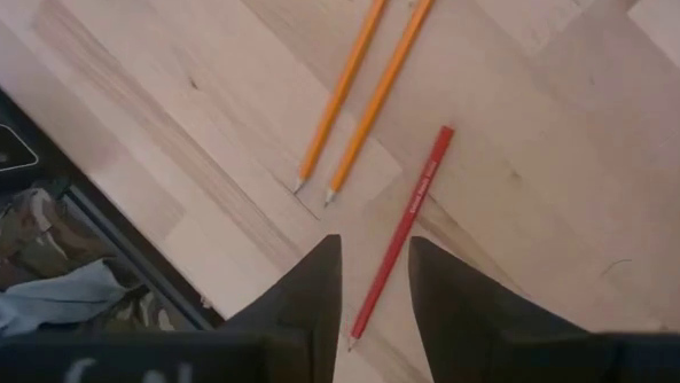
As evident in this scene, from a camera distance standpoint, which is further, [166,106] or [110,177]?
[110,177]

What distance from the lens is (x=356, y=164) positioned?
23.8 centimetres

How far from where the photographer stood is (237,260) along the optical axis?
0.275 m

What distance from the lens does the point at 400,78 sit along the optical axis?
8.63 inches

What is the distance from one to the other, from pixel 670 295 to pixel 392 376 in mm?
180

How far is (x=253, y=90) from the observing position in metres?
0.242

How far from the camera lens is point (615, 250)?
0.214m

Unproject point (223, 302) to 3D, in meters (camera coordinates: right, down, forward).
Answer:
(-0.089, 0.084, 0.287)

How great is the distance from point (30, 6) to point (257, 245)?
236mm

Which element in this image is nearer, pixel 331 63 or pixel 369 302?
pixel 331 63

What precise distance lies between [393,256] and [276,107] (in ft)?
0.404

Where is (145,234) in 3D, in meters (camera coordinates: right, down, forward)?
(-0.150, 0.033, 0.288)

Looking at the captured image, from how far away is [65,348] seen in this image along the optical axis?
35 mm

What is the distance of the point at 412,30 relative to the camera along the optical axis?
21.0 centimetres

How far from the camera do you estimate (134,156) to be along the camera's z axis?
275 millimetres

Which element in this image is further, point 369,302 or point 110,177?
point 110,177

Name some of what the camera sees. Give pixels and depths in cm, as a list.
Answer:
- loose red pencil (398, 233): 24.1 cm

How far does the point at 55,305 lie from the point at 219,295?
145 mm
